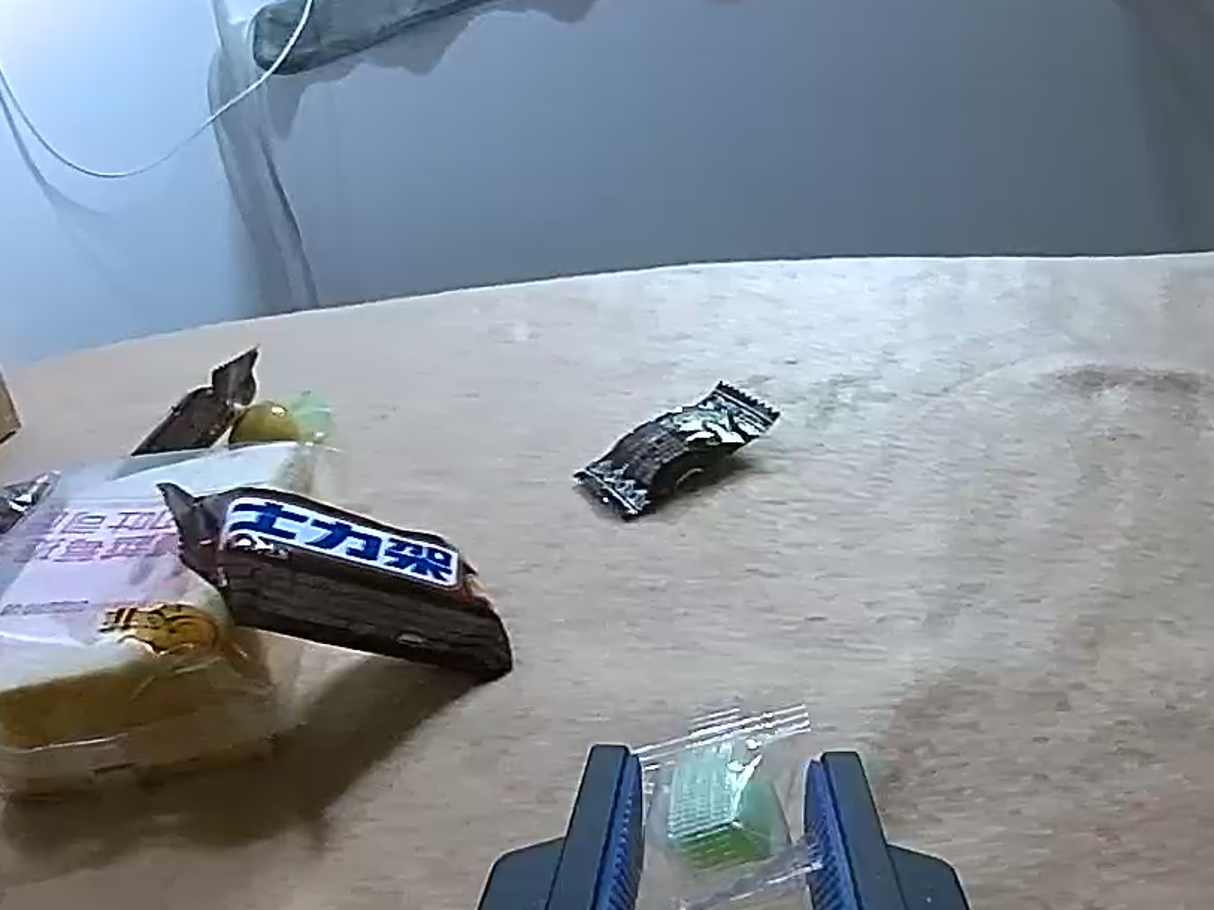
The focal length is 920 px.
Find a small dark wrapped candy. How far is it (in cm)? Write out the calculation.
Position in the image: (678, 460)
Edges: (594, 500), (757, 396)
Size in the image = √((757 − 594)² + (500 − 396)²) = 193 px
True size ≈ 5.5 cm
Depth = focal length × true size ÷ size in the image = 920 × 5.5 ÷ 193 = 26.2 cm
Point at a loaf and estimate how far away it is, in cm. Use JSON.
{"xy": [111, 647], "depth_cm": 15.7}
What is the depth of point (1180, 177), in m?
0.68
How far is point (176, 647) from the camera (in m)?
0.15
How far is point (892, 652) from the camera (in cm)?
17.9
